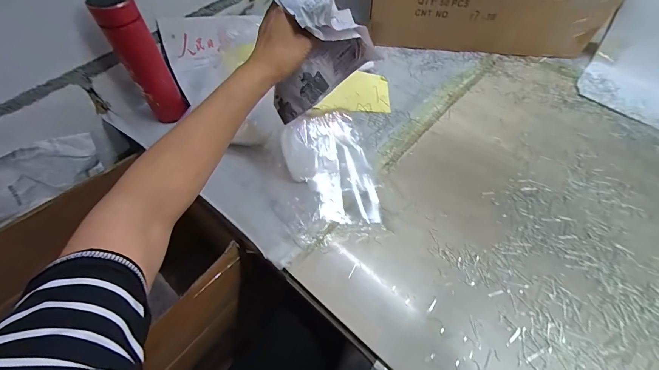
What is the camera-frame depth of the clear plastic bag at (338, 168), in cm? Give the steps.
Edge pixels: (316, 115), (344, 240)
Real size across the view: about 22.7 cm
Size in pixels = sqrt((344 - 316)^2 + (240 - 115)^2) = 128 px
Focal length: about 300 px
Distance from the camera = focal length * real size / size in pixels = 300 * 22.7 / 128 = 53.2 cm
